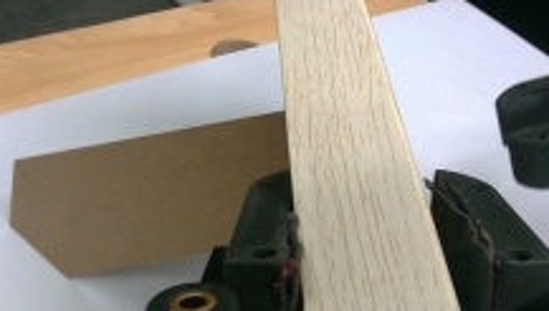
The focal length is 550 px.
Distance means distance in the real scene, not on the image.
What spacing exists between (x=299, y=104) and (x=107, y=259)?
7.36 inches

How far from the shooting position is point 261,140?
0.25 metres

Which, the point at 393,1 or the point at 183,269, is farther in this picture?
the point at 393,1

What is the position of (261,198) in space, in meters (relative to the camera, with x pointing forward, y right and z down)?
(0.097, -0.002, 0.008)

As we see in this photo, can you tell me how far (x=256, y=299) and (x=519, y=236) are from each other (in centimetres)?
4.0

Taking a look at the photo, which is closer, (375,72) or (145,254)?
(375,72)

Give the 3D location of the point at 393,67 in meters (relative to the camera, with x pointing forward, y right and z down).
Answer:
(0.456, 0.100, -0.073)

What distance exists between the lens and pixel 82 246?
27.2 cm

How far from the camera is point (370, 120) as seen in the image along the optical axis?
0.10m

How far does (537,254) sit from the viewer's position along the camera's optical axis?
7.2 centimetres

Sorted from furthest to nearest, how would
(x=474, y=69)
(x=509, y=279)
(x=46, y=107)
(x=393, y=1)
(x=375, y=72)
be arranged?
(x=393, y=1) > (x=474, y=69) > (x=46, y=107) > (x=375, y=72) > (x=509, y=279)

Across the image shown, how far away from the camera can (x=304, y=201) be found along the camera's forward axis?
0.299 ft

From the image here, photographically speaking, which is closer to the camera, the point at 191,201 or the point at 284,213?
the point at 284,213

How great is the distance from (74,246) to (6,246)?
0.04 meters

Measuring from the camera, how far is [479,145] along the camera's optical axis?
1.304ft

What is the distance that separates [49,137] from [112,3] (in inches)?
54.11

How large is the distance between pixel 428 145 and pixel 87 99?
0.23 meters

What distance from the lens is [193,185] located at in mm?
259

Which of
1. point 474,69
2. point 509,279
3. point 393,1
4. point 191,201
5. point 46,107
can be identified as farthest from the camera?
point 393,1

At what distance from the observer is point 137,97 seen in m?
0.38

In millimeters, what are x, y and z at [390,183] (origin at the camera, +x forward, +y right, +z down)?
(90, 20, 5)

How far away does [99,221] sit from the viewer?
0.27 m
